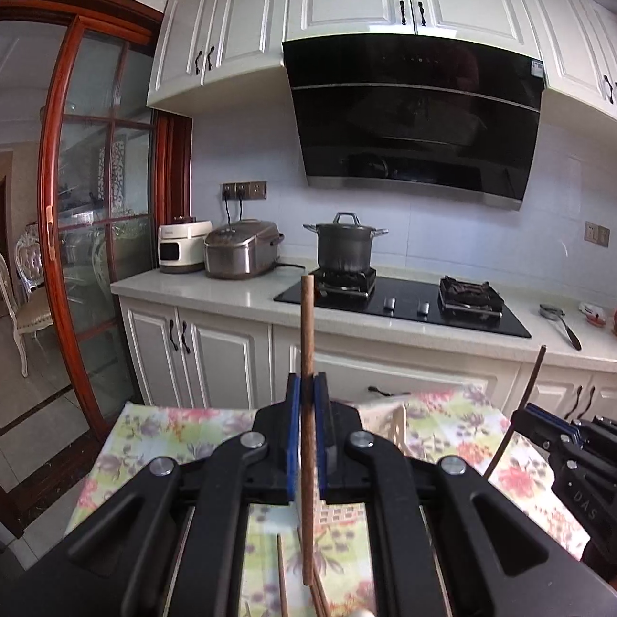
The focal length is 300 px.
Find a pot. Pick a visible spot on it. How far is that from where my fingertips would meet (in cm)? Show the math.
Where the fingertips would meet: pixel (306, 387), depth ≈ 13.1 cm
Pot: pixel (344, 249), depth ≈ 94.8 cm
Forward = object depth − fingertip depth = 94.8 − 13.1 = 81.7 cm
Right of the fingertips ≈ 12.3 cm
Down from the fingertips ≈ -23.5 cm
Distance = √(forward² + right² + down²) = √(81.7² + 12.3² + (-23.5)²) = 85.9 cm
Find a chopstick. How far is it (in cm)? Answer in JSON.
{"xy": [307, 281], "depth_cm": 13.9}
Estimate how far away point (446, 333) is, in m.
0.709
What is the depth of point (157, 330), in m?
1.071
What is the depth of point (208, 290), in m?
1.004
